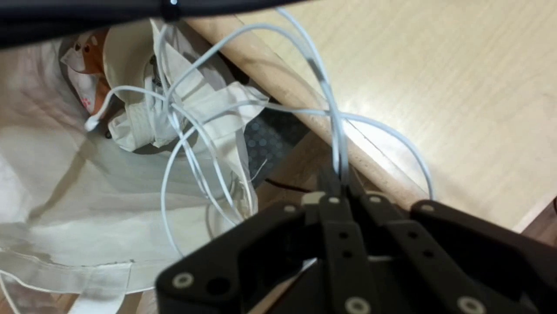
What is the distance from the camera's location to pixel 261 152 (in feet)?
2.033

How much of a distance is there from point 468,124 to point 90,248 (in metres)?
0.369

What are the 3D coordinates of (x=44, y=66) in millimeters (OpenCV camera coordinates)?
(-311, -121, 421)

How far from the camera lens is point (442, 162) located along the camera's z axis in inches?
12.24

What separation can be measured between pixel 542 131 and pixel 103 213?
1.479 ft

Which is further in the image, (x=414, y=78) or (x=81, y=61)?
(x=81, y=61)

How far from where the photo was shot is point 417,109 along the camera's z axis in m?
0.288

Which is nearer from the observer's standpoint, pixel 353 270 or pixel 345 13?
pixel 353 270

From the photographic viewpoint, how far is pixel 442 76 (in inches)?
11.15

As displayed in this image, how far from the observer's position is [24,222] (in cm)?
30.1

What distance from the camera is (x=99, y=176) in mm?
419

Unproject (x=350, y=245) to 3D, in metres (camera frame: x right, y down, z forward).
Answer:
(0.020, 0.026, 0.094)

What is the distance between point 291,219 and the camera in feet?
0.381

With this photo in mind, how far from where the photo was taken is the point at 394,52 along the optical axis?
0.880ft

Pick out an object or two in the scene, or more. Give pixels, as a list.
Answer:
- cable (333, 118)

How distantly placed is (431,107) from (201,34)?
208 millimetres

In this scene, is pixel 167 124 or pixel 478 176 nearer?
pixel 478 176

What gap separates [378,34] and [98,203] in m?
0.333
